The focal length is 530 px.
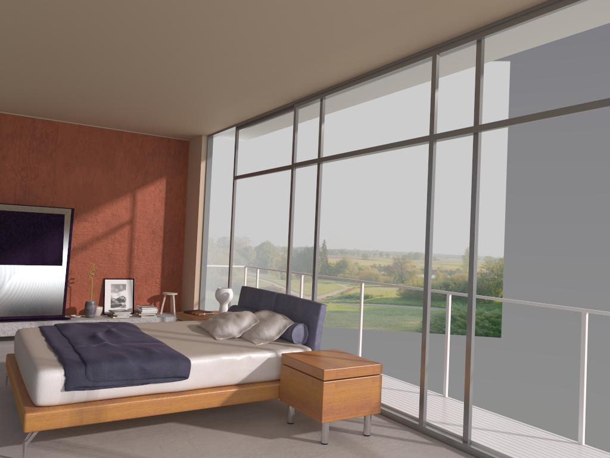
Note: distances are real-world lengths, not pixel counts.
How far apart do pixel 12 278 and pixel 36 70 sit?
3.05 meters

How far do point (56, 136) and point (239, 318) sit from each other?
466cm

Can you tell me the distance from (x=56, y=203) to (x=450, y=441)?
6429mm

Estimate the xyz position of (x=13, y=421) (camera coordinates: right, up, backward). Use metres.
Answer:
(-2.27, -1.50, -4.12)

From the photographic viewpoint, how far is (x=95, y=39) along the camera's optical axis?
4538 mm

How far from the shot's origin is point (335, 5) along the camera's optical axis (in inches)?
146

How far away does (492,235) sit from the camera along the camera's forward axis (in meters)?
24.2

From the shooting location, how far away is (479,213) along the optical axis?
24.3 m

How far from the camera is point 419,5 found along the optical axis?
3.65m

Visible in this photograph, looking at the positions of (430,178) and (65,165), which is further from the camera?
(65,165)

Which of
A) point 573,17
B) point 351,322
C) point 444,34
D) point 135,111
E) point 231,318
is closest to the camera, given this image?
point 573,17

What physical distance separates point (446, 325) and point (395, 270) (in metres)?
19.8

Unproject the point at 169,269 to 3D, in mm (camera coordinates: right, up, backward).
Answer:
(-2242, -675, -8739)

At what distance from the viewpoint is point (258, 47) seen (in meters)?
4.57

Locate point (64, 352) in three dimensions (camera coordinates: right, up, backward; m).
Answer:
(-1.79, -0.92, -3.93)

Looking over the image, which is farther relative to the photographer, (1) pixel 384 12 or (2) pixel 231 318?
(2) pixel 231 318

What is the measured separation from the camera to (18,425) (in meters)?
4.04

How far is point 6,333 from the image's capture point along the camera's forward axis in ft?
22.9

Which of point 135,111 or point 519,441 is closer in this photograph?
point 519,441

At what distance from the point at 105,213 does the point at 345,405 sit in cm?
565

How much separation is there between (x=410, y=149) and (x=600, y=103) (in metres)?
22.0

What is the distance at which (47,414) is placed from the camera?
348 centimetres

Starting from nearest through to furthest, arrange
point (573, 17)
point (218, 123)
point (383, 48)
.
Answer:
point (573, 17) → point (383, 48) → point (218, 123)
